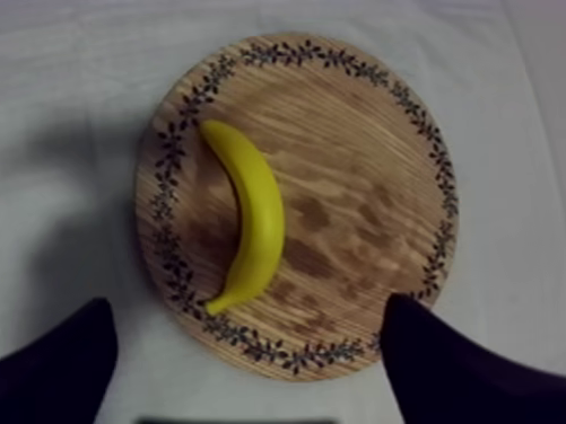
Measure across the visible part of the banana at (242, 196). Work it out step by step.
True span ~ 12.6 cm
Edge pixels: (241, 132), (246, 300)
Apparent span = sqrt((246 - 241)**2 + (300 - 132)**2) = 168 px
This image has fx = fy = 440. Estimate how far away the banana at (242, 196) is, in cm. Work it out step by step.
Distance = focal length * true span / apparent span = 440 * 12.6 / 168 = 33.0 cm
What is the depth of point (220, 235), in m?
0.343
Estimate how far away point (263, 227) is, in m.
0.319
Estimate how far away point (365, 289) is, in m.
0.378
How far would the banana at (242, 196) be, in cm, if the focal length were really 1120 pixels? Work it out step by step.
Distance = focal length * true span / apparent span = 1120 * 12.6 / 168 = 84.0 cm
